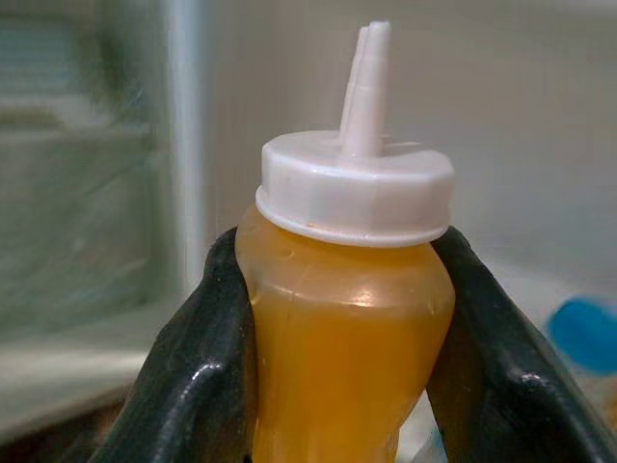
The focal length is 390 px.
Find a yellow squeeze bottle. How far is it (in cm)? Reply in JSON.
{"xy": [352, 293], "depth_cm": 5.7}
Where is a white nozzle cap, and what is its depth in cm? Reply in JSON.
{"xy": [354, 187], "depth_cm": 5.6}
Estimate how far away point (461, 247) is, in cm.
7.6
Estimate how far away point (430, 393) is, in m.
0.077
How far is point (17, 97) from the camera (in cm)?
25.6
